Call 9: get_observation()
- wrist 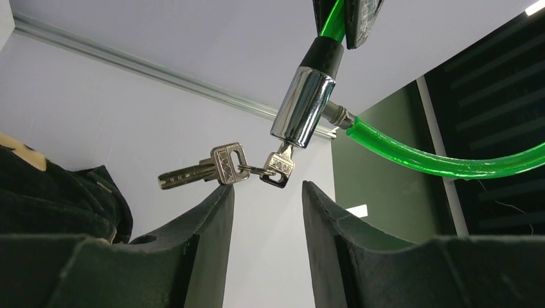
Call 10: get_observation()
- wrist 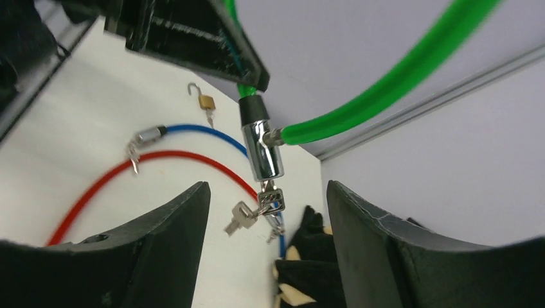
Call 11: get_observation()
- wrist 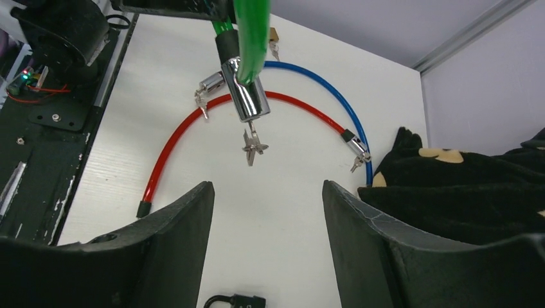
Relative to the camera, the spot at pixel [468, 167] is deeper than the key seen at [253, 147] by 10.3 inches.
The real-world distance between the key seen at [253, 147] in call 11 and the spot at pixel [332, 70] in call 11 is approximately 20.6 inches.
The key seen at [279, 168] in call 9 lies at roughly 5.3 inches from the camera.
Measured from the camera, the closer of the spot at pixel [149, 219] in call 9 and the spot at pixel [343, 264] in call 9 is the spot at pixel [343, 264] in call 9.
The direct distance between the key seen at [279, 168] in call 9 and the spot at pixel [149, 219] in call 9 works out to 22.8 inches.
